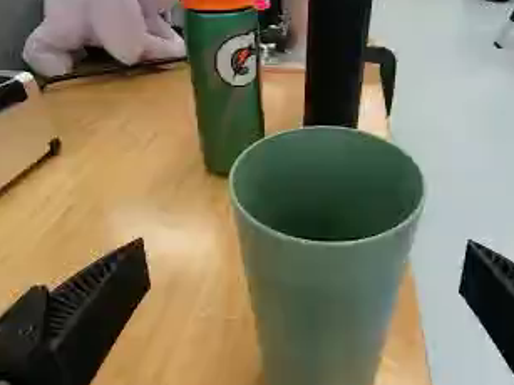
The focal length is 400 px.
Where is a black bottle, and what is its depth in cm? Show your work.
Position in the image: (339, 34)
Endpoints: (308, 23), (369, 28)
Span in the image = sqrt((369 - 308)^2 + (28 - 23)^2) = 61 px
Physical span: about 6.9 cm
Distance = focal length * physical span / span in the image = 400 * 6.9 / 61 = 45.2 cm
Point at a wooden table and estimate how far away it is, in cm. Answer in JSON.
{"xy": [174, 377], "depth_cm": 26.8}
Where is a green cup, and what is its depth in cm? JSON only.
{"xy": [327, 285], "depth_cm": 15.5}
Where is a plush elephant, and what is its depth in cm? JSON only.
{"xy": [111, 10], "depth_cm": 65.6}
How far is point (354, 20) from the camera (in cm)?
45.0
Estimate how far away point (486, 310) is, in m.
0.162
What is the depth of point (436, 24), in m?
3.845
